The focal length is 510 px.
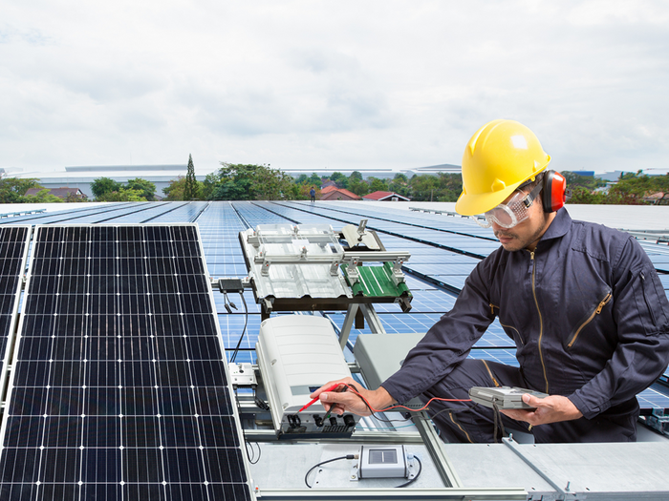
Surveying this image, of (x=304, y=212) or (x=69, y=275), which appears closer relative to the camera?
(x=69, y=275)

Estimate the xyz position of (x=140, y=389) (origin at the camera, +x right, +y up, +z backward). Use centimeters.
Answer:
(-81, -58, -210)

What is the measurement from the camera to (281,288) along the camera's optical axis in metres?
3.80

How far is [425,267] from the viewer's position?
967cm

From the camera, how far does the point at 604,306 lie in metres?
2.28

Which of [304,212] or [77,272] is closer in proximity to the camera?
[77,272]

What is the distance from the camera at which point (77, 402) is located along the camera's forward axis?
205cm

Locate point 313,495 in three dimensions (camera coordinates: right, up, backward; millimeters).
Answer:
(-73, -875, -1803)

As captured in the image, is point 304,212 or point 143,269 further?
point 304,212

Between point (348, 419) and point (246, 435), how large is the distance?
0.49 m

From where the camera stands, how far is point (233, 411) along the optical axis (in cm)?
208

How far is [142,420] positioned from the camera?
200 centimetres

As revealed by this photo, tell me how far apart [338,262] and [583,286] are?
1998mm

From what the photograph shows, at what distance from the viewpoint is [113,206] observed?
2788cm

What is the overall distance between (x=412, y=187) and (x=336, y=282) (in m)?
43.8

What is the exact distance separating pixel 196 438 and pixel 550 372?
167 centimetres

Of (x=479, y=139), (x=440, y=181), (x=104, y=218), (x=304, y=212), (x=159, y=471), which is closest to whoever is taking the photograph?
(x=159, y=471)

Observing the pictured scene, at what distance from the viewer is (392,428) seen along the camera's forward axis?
2.59m

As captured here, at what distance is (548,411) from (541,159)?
1.14 meters

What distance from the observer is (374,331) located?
374 cm

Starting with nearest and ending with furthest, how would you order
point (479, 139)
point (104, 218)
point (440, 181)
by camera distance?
1. point (479, 139)
2. point (104, 218)
3. point (440, 181)

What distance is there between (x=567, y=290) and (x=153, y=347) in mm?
1909

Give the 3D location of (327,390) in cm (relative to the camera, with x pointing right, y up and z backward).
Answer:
(-3, -61, -220)
